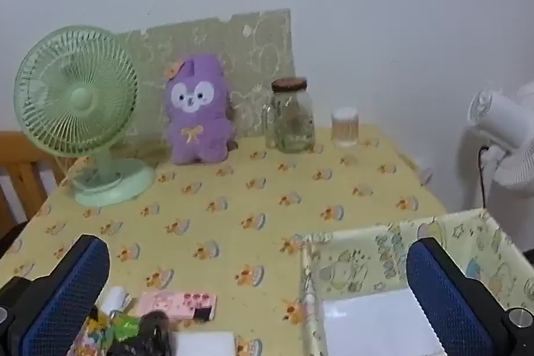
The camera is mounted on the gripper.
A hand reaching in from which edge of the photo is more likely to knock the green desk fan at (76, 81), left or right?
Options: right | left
left
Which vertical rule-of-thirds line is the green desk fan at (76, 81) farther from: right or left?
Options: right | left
right
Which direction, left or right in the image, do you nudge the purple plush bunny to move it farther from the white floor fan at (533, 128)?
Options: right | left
left
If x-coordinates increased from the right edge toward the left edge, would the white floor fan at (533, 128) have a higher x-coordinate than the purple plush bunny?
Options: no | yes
no
